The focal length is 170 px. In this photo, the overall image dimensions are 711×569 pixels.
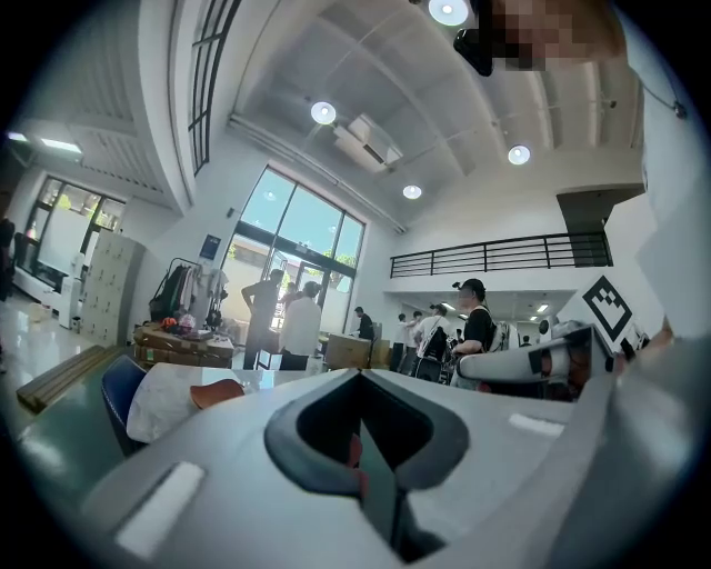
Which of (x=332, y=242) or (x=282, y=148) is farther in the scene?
(x=332, y=242)

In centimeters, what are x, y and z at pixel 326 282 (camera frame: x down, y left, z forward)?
(-14.4, 85.4, 448.0)

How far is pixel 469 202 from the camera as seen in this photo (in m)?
3.969

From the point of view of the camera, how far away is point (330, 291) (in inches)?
179.65

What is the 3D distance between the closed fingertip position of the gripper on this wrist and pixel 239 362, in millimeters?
3408

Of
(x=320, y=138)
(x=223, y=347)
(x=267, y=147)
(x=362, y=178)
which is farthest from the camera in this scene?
(x=362, y=178)

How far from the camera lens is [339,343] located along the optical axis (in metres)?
3.448

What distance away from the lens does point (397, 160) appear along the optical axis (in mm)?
4154

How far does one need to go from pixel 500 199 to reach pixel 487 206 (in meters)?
0.409

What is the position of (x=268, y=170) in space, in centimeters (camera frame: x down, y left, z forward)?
(-294.6, 223.3, 340.3)

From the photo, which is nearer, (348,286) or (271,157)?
(271,157)

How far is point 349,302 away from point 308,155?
4047mm

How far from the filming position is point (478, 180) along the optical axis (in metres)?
3.810

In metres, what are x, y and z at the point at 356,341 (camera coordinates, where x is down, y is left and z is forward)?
(1.182, 0.036, 3.600)

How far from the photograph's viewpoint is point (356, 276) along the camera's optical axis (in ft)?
16.388

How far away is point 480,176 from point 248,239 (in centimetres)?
647.2

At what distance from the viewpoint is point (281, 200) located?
3.687 meters

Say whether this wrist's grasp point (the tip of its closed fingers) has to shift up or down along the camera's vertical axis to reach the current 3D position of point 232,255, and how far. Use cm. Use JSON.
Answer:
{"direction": "up", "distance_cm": 76.1}

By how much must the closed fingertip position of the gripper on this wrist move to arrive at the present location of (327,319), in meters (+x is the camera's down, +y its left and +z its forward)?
(0.800, 0.837, 4.365)

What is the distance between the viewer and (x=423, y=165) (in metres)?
4.072

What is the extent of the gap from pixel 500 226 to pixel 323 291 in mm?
4871

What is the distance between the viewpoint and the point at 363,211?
4965 mm

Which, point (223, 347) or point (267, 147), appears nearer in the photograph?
point (223, 347)

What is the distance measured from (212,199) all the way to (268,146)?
1.761 meters

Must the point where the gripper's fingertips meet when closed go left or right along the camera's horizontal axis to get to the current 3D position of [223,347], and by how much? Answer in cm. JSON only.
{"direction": "left", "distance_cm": 177.3}

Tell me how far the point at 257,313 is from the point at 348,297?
9.995 ft

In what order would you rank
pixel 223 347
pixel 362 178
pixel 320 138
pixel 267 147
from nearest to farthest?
pixel 223 347, pixel 267 147, pixel 320 138, pixel 362 178
